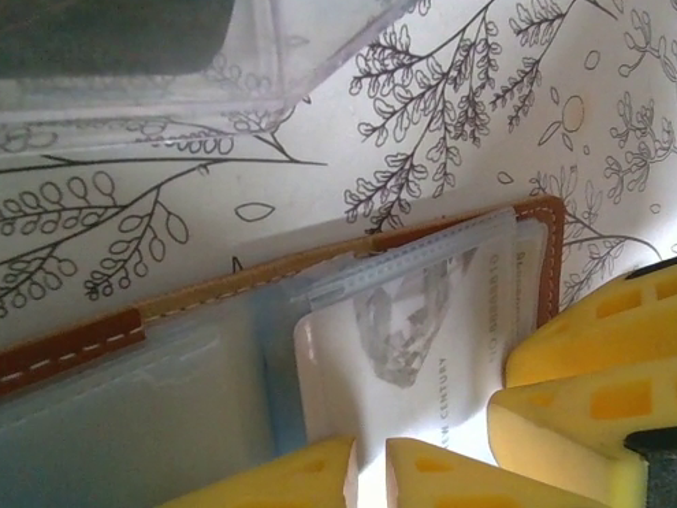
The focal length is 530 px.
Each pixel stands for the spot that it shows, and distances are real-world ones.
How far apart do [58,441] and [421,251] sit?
0.203ft

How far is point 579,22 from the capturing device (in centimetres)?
12.1

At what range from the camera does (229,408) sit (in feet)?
0.254

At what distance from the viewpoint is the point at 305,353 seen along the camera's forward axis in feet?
0.268

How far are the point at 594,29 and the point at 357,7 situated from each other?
71 millimetres

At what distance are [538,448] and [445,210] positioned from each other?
49 mm

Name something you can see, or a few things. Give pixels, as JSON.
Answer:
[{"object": "clear plastic tray", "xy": [129, 88]}]

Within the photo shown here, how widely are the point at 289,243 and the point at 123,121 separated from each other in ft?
0.104

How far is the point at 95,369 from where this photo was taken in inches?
2.71

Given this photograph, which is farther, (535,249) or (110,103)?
(535,249)

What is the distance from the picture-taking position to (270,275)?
8.9 centimetres

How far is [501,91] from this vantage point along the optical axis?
0.366 feet

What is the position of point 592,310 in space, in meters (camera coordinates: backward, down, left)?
(-0.118, 0.013, -0.058)

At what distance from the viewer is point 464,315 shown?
10.5 cm

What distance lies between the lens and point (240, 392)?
7.8cm

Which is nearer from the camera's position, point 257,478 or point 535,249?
point 257,478

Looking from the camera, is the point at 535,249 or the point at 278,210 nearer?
the point at 278,210

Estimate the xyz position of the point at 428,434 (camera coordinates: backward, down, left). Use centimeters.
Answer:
(-10.4, 3.6, -1.8)
